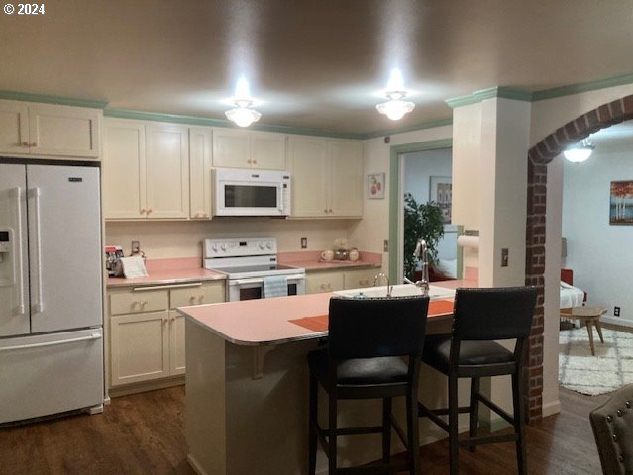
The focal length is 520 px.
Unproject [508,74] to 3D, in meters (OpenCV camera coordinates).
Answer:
(1.07, -0.91, 2.89)

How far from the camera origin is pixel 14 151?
3.38 m

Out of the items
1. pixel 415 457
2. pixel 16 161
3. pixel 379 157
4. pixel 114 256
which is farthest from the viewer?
pixel 379 157

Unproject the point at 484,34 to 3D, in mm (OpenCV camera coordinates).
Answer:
(719, -869, 2212)

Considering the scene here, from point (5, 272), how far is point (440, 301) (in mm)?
2774

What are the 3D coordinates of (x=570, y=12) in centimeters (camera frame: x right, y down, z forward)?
(96, -85, 196)

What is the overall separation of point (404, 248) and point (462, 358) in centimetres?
320

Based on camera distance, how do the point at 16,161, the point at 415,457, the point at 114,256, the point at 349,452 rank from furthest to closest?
the point at 114,256 → the point at 16,161 → the point at 349,452 → the point at 415,457

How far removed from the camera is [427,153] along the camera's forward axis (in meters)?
7.07

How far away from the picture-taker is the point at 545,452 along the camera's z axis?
3.10 meters

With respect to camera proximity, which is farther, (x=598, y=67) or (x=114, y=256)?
(x=114, y=256)

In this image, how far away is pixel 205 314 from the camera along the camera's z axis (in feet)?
9.04

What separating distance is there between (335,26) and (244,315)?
1.50 meters

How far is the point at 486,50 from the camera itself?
8.05 ft

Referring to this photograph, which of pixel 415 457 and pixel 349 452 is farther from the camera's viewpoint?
pixel 349 452

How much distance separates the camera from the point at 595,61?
103 inches

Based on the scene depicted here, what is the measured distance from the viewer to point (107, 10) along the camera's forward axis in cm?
195

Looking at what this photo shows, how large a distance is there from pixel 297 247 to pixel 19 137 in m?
2.78

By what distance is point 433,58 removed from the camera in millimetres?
2568

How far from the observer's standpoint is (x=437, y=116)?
4296mm

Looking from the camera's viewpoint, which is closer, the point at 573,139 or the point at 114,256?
the point at 573,139

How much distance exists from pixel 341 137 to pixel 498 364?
10.7ft

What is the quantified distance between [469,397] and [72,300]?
2.73m
